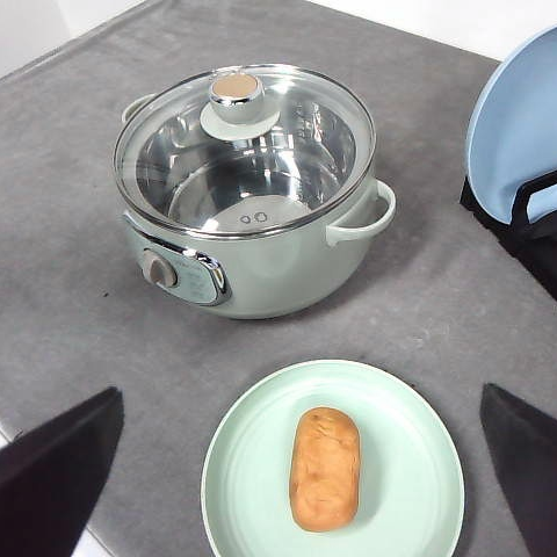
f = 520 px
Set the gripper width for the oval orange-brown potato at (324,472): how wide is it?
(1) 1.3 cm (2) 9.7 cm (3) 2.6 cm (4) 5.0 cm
(4) 5.0 cm
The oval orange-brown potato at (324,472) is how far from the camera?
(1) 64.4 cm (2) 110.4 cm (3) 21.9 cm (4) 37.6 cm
(4) 37.6 cm
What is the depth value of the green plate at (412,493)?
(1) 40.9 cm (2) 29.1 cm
(1) 40.9 cm
